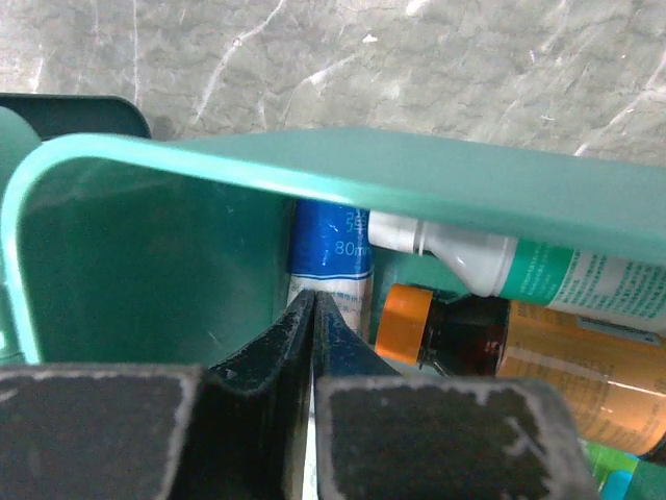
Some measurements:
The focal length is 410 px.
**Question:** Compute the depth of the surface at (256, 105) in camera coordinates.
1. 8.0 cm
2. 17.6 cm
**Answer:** 2.

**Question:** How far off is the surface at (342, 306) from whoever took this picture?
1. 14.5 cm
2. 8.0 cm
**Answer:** 1.

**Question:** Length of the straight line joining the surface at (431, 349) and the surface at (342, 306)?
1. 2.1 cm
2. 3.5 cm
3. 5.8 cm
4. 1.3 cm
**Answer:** 2.

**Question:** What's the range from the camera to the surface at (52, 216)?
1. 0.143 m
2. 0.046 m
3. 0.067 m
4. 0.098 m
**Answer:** 3.

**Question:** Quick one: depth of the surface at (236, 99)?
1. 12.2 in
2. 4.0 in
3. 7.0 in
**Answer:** 3.

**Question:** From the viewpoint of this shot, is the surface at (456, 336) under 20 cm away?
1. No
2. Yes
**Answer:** 2.

